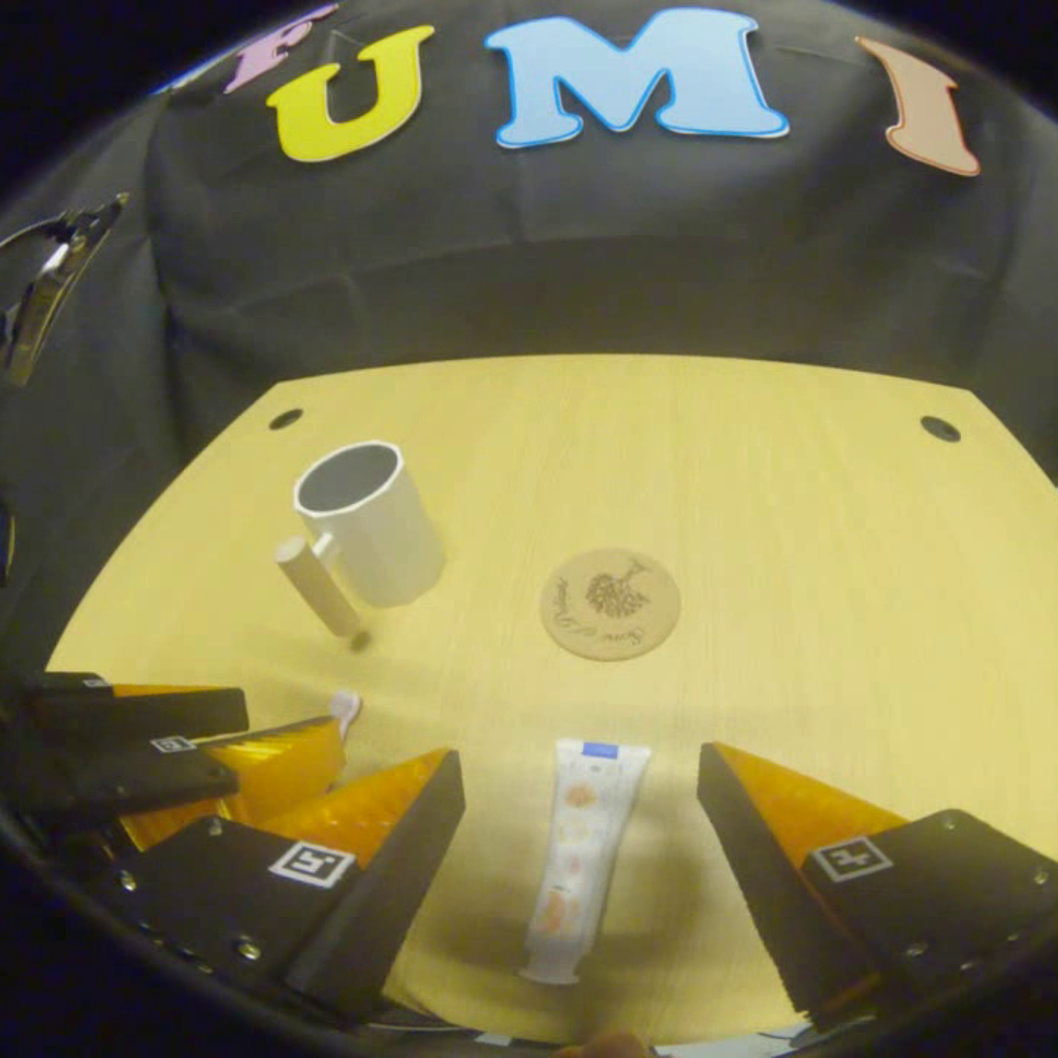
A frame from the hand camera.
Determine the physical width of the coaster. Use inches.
4 inches
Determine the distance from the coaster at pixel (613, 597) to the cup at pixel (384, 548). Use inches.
6 inches
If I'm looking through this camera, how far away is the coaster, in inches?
12 inches
